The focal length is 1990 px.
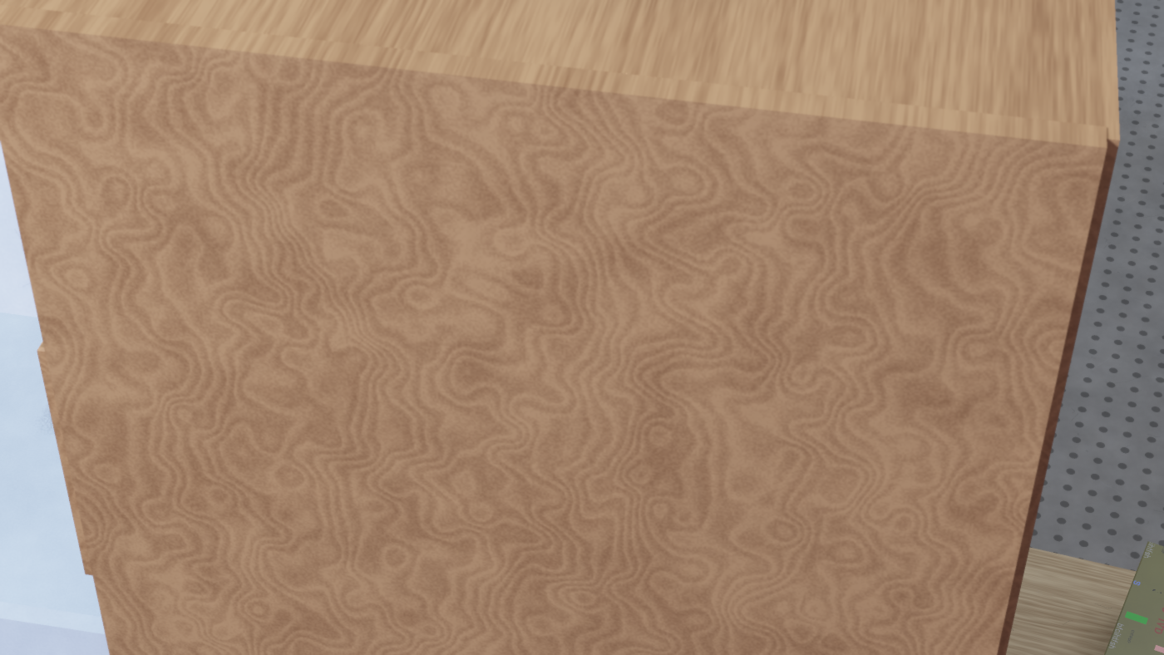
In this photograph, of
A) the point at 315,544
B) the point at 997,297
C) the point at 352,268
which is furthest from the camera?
the point at 315,544

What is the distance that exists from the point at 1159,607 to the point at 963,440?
0.623m

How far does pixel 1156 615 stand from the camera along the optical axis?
1.155m

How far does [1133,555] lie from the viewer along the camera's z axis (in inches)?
93.70

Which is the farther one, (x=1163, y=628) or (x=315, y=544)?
(x=1163, y=628)

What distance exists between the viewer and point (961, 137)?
0.527 metres

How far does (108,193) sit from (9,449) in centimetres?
40.2

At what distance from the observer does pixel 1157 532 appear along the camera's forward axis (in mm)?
2410

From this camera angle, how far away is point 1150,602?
3.816 feet

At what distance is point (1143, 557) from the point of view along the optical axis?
119.1 centimetres

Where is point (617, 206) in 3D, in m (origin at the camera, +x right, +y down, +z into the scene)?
(0.010, -0.034, 0.562)

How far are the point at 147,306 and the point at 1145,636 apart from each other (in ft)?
2.359

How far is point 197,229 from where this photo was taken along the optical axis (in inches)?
23.46

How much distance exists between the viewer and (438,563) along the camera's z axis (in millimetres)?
670

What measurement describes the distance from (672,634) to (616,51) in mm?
215

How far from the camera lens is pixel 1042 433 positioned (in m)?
0.586

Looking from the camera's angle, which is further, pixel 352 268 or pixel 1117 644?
pixel 1117 644

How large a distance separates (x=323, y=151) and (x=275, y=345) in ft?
0.259

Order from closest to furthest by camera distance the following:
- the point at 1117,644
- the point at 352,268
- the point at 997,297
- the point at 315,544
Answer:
the point at 997,297 < the point at 352,268 < the point at 315,544 < the point at 1117,644

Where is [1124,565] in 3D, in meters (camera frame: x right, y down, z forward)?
(0.644, 0.283, 2.367)

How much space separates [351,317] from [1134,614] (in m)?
0.694

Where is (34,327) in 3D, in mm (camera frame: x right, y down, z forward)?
(-283, 0, 1030)
